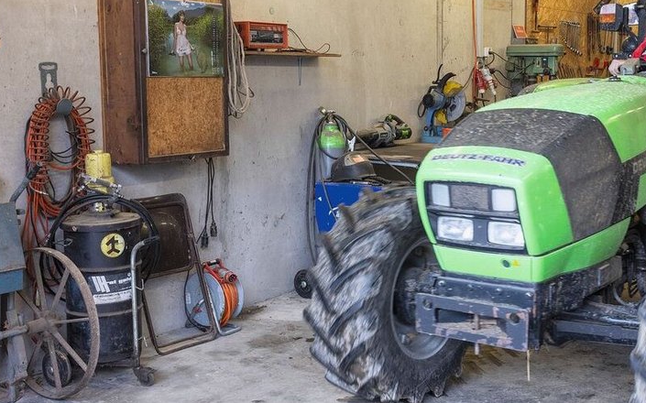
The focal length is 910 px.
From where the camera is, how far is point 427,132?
6817 mm

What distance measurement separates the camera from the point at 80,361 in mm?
3905

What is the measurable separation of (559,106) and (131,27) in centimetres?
218

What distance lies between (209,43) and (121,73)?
19.7 inches

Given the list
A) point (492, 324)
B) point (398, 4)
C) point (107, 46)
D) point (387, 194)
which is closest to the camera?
point (492, 324)

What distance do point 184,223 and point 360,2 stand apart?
7.17 feet

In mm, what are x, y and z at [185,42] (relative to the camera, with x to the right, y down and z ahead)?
(-671, -781, 4529)

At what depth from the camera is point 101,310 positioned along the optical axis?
4.07m

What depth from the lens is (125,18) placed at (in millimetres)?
4346

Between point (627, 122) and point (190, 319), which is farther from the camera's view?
point (190, 319)

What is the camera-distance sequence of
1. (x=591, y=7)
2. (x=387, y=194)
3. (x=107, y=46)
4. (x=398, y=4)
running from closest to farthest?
(x=387, y=194) → (x=107, y=46) → (x=398, y=4) → (x=591, y=7)

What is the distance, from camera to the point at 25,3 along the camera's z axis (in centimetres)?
413

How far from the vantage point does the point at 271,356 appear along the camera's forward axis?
14.6 ft

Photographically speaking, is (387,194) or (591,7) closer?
(387,194)

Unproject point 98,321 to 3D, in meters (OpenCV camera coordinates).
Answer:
(-0.94, 0.51, 3.94)

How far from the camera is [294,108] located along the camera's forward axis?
18.7 ft

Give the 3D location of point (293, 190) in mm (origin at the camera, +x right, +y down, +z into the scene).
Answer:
(-180, -72, 5727)

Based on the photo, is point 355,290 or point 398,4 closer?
point 355,290

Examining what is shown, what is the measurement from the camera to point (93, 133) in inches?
177

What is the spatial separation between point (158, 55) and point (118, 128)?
1.33ft

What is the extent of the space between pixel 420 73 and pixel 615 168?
3.97m

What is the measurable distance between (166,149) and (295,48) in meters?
1.36

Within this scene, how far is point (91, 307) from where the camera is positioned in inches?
153
